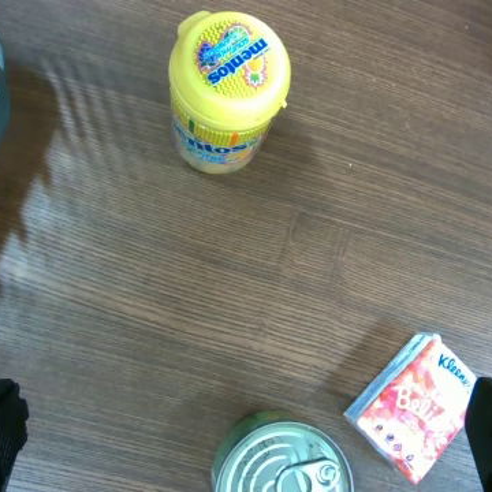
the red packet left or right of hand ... right
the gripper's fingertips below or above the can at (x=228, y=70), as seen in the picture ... below
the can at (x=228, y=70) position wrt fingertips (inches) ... left by 0.3; up by 2.2; forward by 5.6
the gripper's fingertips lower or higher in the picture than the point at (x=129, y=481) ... higher
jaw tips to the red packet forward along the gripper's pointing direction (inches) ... 4.5
